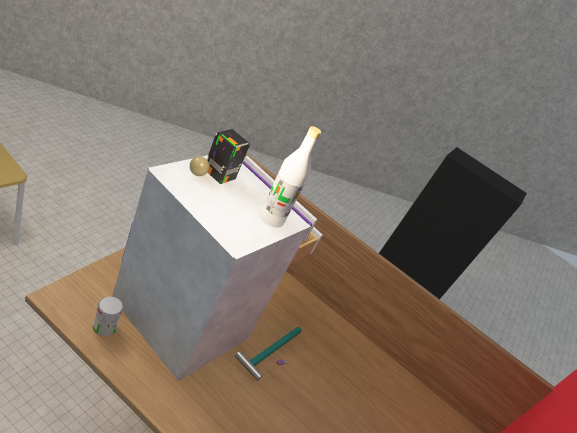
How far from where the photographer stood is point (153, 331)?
156.4cm

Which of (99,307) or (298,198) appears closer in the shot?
(99,307)

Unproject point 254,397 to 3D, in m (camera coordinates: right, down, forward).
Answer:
(-0.107, 0.578, 1.606)

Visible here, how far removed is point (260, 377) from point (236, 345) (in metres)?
0.143

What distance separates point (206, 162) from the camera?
1.409m

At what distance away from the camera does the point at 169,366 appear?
5.093 ft

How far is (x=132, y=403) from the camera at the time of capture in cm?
143.7

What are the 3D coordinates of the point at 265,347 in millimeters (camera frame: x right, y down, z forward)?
(-80, 462, 1774)

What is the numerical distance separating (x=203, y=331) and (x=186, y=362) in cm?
15.7

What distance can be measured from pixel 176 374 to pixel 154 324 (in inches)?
6.61

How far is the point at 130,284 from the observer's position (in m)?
1.579

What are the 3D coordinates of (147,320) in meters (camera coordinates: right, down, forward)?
(-0.440, 0.323, 1.568)

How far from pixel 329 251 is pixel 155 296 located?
731 millimetres

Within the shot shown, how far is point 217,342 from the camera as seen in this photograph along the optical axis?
1.559m

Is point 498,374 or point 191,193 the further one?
point 498,374

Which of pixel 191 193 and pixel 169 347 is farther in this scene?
pixel 169 347

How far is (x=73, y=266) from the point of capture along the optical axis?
2.732m

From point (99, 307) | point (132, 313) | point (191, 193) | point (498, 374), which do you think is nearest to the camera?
point (191, 193)

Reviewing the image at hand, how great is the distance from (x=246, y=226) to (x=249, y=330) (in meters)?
0.521

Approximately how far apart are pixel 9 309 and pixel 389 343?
1.782 meters

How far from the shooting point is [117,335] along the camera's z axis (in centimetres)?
158.1

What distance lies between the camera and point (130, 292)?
1.594 m

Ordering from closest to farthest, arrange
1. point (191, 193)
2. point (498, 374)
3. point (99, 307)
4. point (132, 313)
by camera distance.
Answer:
point (191, 193), point (99, 307), point (132, 313), point (498, 374)
